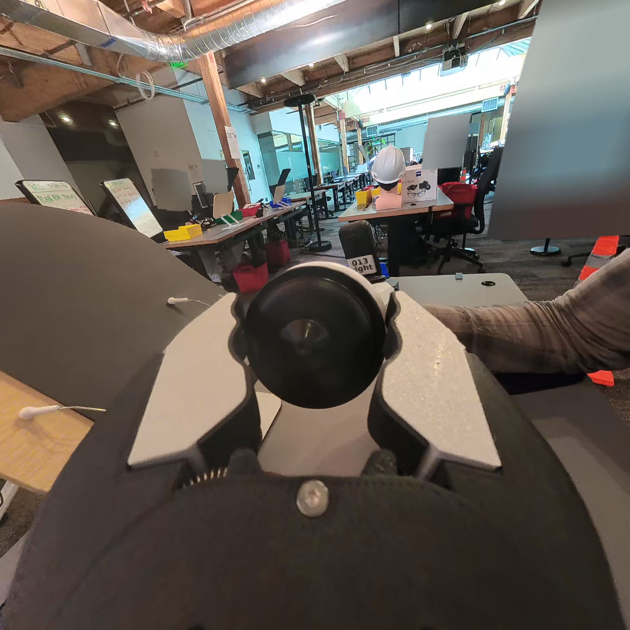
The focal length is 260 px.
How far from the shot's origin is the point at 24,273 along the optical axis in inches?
11.94

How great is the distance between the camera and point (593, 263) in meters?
1.144

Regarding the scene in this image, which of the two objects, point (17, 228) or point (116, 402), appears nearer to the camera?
point (116, 402)

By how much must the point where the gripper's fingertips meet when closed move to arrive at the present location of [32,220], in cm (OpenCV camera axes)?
(-41.6, -12.8, 24.5)

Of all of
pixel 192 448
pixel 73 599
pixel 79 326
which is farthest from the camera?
pixel 79 326

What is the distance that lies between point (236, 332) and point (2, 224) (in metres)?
0.494

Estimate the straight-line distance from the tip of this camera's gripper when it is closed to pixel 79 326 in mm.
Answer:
302

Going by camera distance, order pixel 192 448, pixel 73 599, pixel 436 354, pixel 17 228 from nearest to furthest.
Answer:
pixel 73 599, pixel 192 448, pixel 436 354, pixel 17 228

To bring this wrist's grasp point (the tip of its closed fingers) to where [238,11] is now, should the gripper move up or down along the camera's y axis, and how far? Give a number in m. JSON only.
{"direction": "up", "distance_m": 3.472}

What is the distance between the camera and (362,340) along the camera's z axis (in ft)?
0.380

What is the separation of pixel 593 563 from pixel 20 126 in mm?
8011

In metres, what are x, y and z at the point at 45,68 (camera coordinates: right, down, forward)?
(-4.300, -3.934, 4.217)

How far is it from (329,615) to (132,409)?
0.204ft

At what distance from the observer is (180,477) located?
0.057m

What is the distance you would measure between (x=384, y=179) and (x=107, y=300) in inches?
69.66

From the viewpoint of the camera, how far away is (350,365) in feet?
0.387

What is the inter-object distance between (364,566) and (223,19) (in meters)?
4.752

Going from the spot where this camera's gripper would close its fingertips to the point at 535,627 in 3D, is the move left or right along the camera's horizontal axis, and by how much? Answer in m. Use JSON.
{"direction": "right", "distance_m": 0.030}

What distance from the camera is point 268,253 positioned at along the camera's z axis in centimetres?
377.0

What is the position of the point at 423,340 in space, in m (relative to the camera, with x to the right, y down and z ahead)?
(0.038, 0.009, 0.093)

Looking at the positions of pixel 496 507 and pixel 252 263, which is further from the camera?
pixel 252 263

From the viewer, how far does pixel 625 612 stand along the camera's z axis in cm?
22.0

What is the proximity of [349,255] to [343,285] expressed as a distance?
290mm

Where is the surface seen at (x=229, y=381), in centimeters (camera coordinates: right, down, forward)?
(-2.5, 1.9, 7.7)

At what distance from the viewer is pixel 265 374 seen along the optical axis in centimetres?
12.3

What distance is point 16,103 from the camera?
15.189 feet

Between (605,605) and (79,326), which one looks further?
(79,326)
